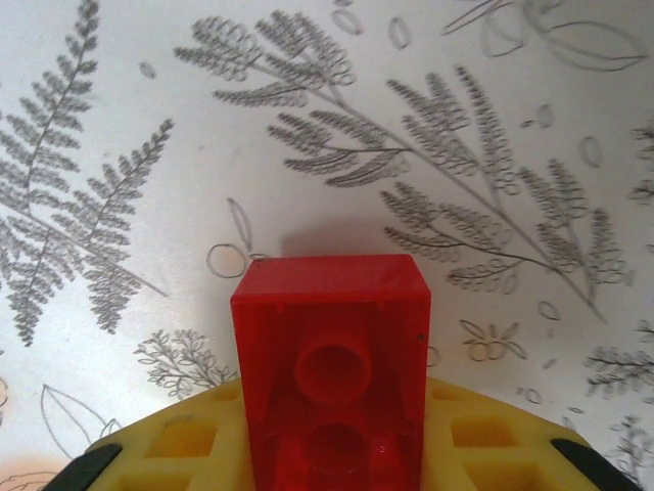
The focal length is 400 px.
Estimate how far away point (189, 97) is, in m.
0.08
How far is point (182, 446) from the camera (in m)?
0.06
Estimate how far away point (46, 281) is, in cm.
8.7
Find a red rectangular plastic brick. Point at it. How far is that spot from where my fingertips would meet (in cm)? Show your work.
Where the fingertips would meet: pixel (335, 397), depth ≈ 9.3 cm
Red rectangular plastic brick: pixel (332, 329), depth ≈ 6.3 cm
Forward = object depth − fingertip depth = 6.3 − 9.3 = -3.0 cm
Right of the fingertips ≈ -0.1 cm
Down from the fingertips ≈ -2.2 cm
Total distance = √(forward² + right² + down²) = √((-3.0)² + (-0.1)² + (-2.2)²) = 3.7 cm
